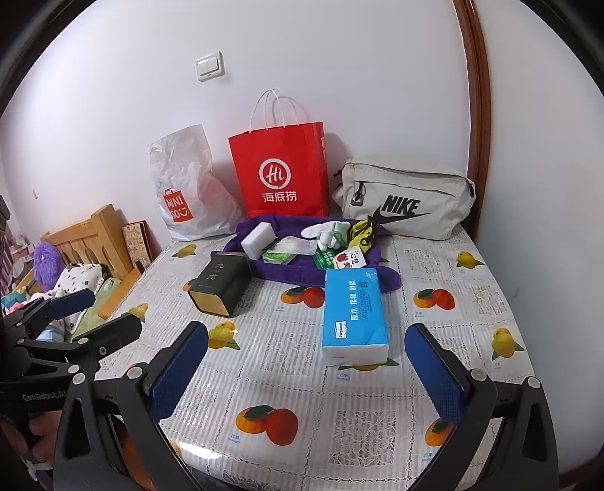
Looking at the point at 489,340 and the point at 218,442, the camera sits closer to the point at 218,442.
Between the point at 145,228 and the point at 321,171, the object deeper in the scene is the point at 145,228.
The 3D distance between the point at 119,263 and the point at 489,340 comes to 135.2 cm.
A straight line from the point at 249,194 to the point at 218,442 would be 58.4 cm long.
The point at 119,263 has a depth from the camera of 86.2 cm.
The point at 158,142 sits 44.4 cm from the camera.
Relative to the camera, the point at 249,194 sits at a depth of 62.2 cm.
